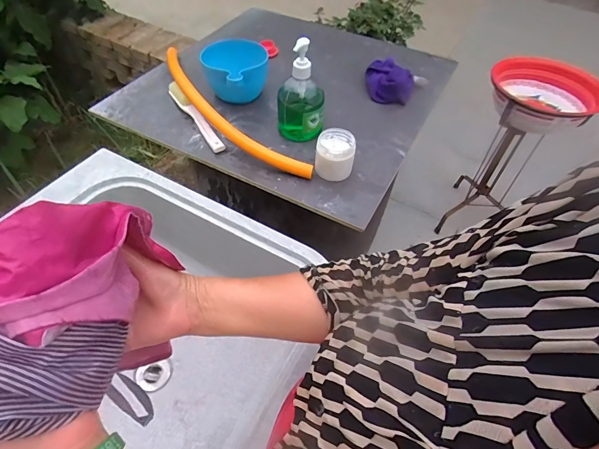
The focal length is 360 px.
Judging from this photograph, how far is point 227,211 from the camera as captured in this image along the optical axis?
2.077ft

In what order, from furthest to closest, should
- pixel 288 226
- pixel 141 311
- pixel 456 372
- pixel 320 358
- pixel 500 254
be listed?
pixel 288 226, pixel 141 311, pixel 320 358, pixel 500 254, pixel 456 372

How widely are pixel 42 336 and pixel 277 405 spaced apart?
31.2 cm

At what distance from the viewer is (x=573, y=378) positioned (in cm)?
14.7

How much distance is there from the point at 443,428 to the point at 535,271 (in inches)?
3.66

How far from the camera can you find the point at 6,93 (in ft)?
5.499

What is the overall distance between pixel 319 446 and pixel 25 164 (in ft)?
7.345

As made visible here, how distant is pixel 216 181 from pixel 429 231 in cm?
130.1

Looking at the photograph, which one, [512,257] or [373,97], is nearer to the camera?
[512,257]

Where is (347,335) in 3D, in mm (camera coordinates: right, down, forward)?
(36, 85, 274)

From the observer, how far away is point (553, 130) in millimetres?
1314

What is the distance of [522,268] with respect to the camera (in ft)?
0.635

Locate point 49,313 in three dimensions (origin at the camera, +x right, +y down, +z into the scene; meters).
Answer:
(-0.142, 0.051, 0.204)

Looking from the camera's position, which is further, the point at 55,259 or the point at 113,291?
the point at 113,291

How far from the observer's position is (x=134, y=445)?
1.874 ft

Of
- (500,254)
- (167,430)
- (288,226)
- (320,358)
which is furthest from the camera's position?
(288,226)

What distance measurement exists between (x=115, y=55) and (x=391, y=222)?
5.650ft

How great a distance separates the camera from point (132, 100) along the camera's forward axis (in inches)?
30.22

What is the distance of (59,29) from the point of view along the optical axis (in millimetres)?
2091

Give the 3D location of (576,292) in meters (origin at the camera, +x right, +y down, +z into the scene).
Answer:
(0.130, 0.032, 0.169)

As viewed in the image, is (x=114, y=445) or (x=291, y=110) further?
(x=291, y=110)

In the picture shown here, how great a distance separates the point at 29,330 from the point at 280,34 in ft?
3.421

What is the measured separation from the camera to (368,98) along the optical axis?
80.8cm
